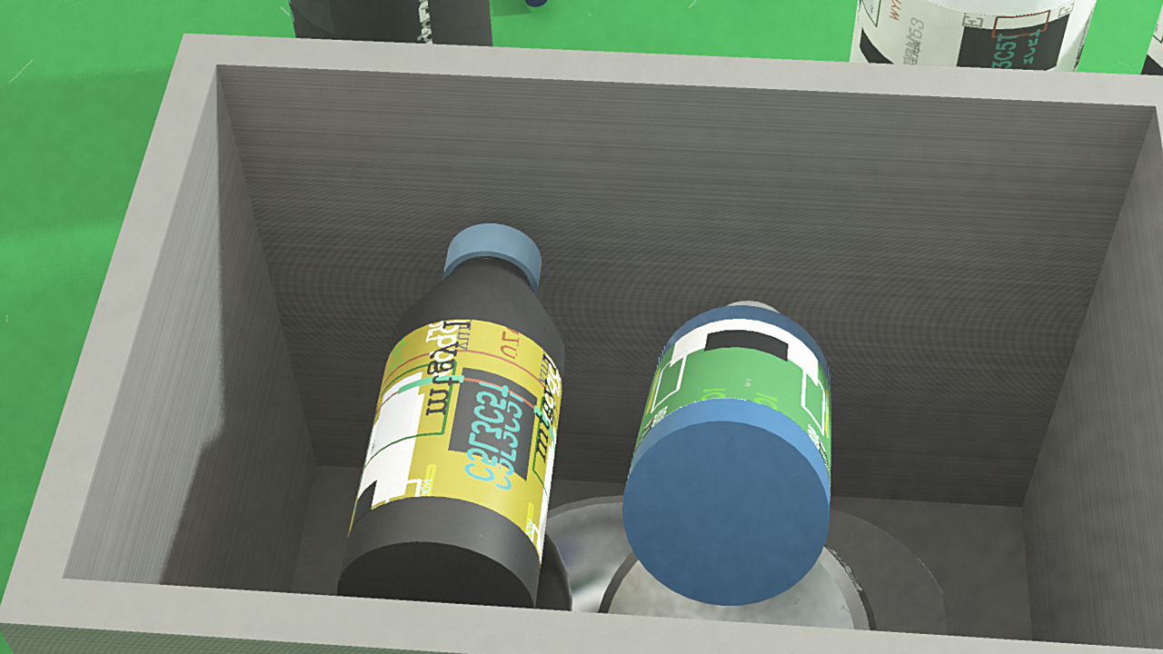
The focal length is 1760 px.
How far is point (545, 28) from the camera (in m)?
0.852
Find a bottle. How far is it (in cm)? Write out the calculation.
Pixel: (462, 437)
Edges: (377, 405), (556, 427)
Apparent size = √((556 − 377)² + (427 − 405)²) = 180 px
Actual size ≈ 5.1 cm
Depth = focal length × actual size ÷ apparent size = 1760 × 5.1 ÷ 180 = 49.9 cm
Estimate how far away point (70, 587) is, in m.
0.416
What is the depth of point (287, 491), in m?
0.647
